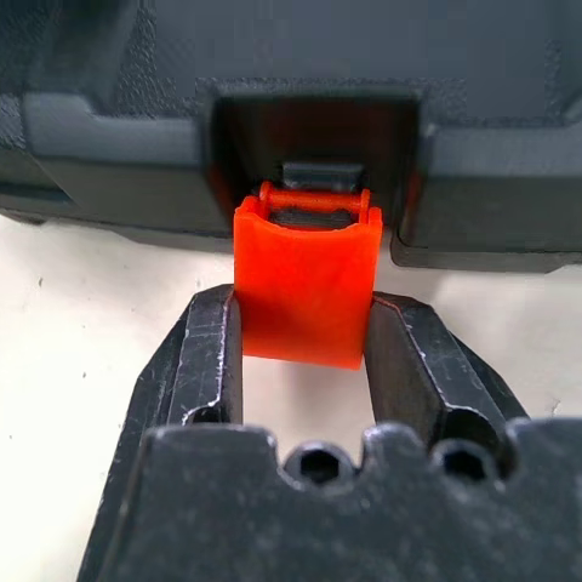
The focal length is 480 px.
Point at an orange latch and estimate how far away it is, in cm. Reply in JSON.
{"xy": [303, 279], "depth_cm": 9.1}
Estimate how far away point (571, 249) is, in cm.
9.6
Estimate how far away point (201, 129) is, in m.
0.083
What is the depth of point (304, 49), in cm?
8.2
